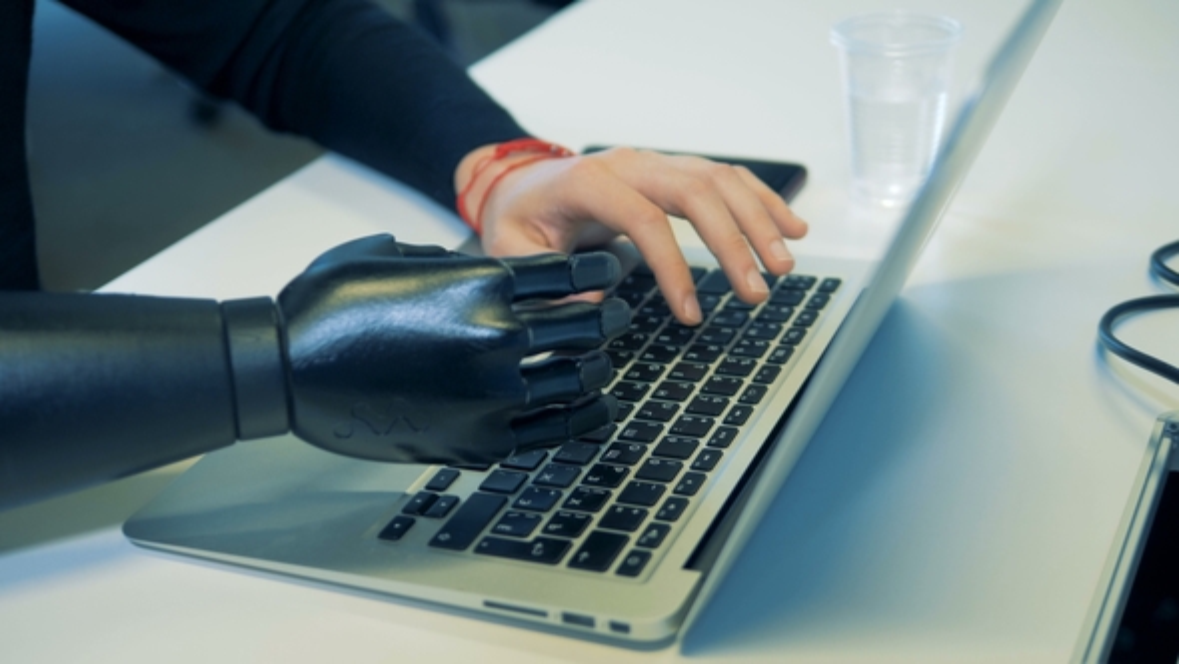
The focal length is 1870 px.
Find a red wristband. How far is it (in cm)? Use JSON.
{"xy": [496, 157], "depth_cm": 103.5}
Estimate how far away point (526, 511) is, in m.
0.73
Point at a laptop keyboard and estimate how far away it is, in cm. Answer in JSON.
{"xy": [642, 443], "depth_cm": 76.7}
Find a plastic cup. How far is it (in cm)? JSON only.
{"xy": [894, 99], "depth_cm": 100.1}
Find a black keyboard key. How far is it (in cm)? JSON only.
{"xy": [524, 549], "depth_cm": 71.3}
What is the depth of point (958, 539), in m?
0.72
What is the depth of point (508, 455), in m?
0.74
